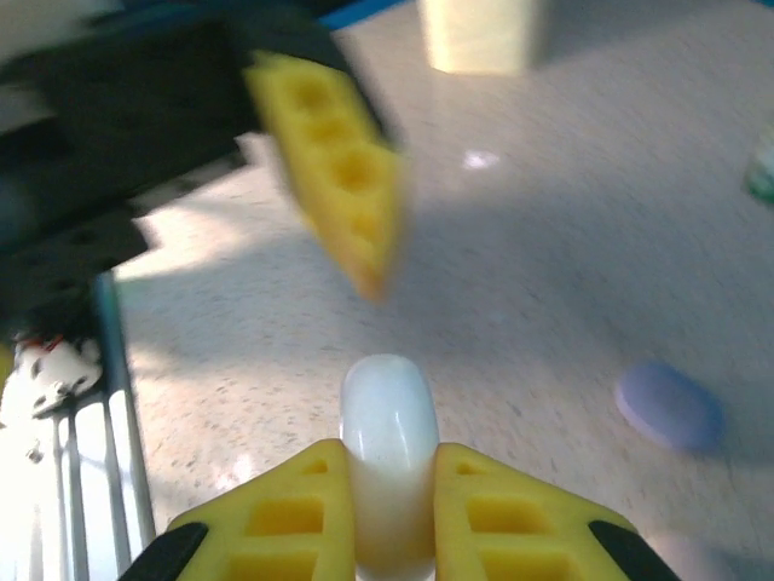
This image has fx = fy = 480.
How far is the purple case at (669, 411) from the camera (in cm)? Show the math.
Real size ≈ 4.4 cm
Edge pixels: (653, 439), (690, 378)
Apparent size = √((690 − 653)² + (439 − 378)²) = 71 px
Distance = focal length × real size / apparent size = 480 × 4.4 / 71 = 29.7 cm
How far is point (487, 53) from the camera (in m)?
0.483
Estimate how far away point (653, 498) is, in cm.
27.5
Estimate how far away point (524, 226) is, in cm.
39.3
